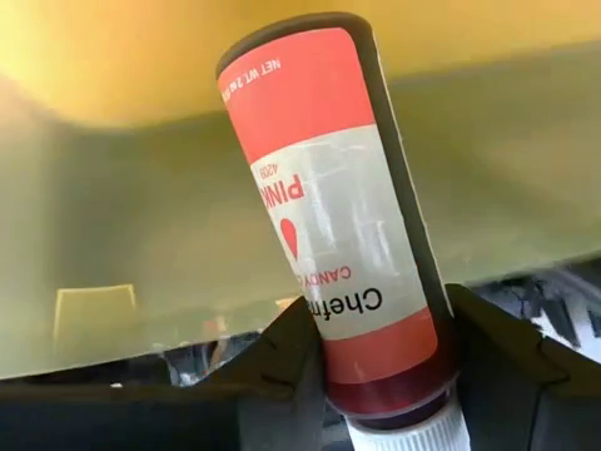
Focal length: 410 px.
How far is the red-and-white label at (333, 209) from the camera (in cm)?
7.2
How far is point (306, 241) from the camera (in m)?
0.073
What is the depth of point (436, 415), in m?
0.081
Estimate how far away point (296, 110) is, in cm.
6.8
